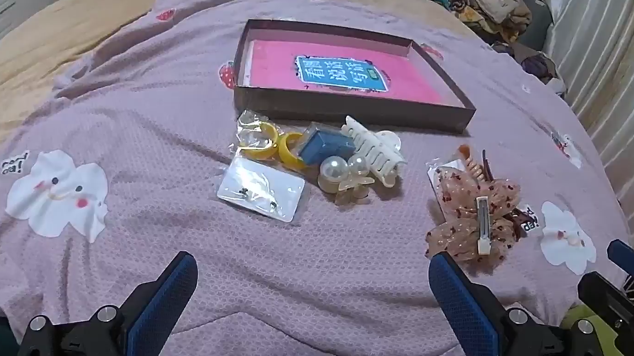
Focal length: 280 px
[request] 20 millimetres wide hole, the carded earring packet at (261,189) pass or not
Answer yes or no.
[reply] No
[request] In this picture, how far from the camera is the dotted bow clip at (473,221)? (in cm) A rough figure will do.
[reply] About 20 centimetres
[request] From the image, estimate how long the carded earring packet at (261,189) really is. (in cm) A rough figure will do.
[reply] About 7 centimetres
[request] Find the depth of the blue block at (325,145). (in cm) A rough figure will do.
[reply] About 23 centimetres
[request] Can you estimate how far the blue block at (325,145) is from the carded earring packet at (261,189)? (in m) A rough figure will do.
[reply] About 0.06 metres
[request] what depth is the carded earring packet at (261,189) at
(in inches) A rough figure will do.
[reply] About 9 inches
